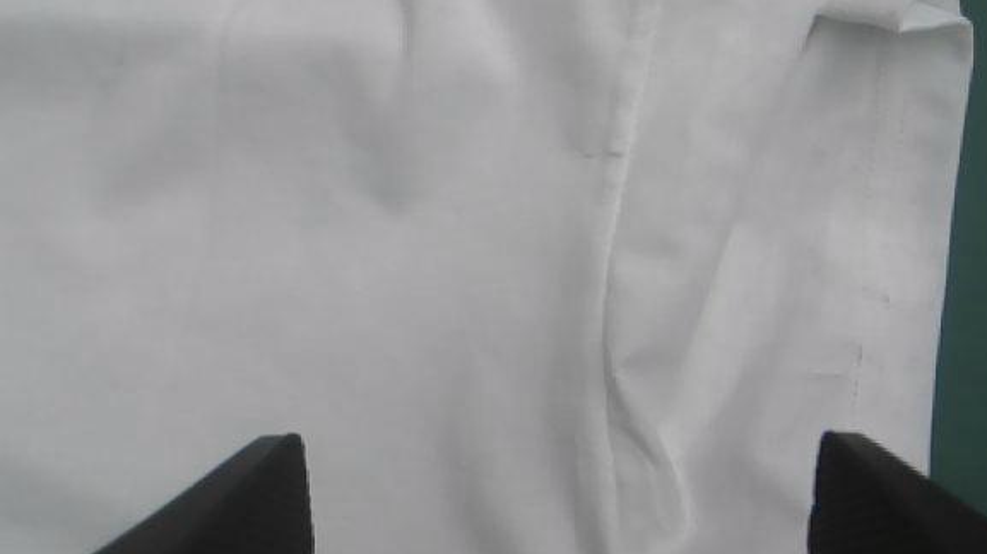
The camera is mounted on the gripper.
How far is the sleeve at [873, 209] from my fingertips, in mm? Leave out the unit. 137
